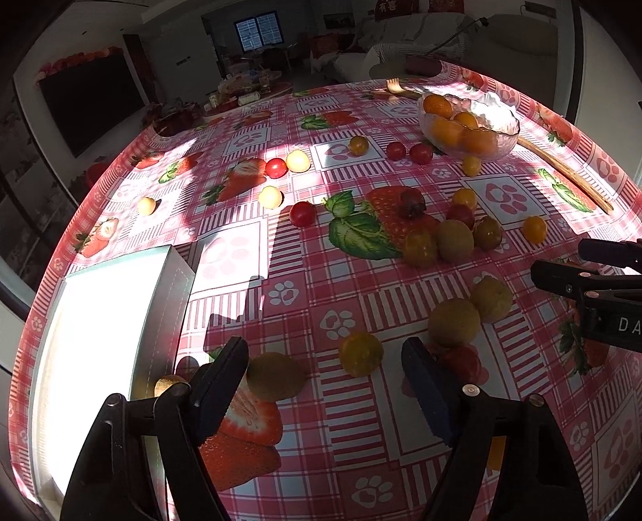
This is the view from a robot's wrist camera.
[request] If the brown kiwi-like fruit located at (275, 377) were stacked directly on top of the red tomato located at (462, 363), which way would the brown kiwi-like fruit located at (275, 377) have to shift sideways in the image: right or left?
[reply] Right.
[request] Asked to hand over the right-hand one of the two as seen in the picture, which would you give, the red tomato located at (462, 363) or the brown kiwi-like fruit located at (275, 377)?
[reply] The red tomato.
